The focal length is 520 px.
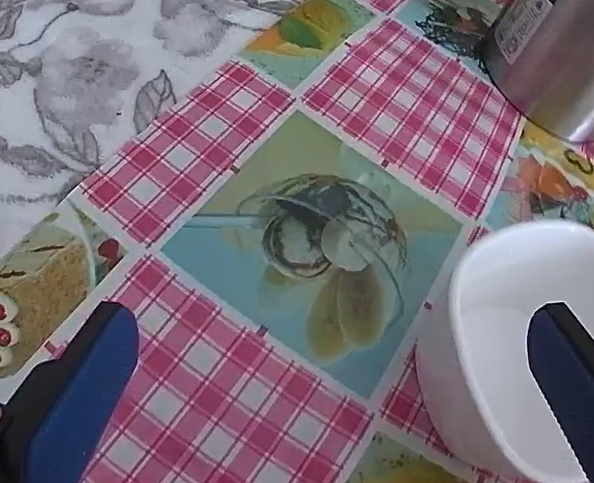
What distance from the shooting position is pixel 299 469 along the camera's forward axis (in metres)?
0.199

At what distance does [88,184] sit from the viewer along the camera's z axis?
0.233 metres

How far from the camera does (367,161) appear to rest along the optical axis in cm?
28.0

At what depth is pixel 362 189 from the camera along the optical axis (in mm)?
270

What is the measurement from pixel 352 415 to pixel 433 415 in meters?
0.035

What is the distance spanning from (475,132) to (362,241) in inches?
4.67

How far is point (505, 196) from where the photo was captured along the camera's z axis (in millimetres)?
290

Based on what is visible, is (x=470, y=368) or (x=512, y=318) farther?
(x=512, y=318)

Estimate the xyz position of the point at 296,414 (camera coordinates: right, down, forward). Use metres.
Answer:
(-0.001, 0.073, 0.209)

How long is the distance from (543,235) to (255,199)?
137 millimetres

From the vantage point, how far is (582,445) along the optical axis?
8.4 centimetres

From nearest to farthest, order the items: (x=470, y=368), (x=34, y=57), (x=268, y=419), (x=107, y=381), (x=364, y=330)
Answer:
(x=107, y=381)
(x=470, y=368)
(x=268, y=419)
(x=364, y=330)
(x=34, y=57)

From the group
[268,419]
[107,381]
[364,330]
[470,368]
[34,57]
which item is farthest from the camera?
[34,57]

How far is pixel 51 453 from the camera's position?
0.075 m

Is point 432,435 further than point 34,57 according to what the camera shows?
No

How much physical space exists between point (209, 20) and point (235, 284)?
177 millimetres

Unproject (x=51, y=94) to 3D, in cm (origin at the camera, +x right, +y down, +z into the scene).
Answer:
(-13.4, -7.5, 24.9)

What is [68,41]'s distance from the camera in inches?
10.53

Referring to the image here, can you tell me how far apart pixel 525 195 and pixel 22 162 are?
0.285m

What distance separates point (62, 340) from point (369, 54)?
24.9cm

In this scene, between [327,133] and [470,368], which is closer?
[470,368]

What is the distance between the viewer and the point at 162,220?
234 millimetres

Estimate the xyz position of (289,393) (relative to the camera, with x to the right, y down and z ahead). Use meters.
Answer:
(-0.004, 0.064, 0.212)
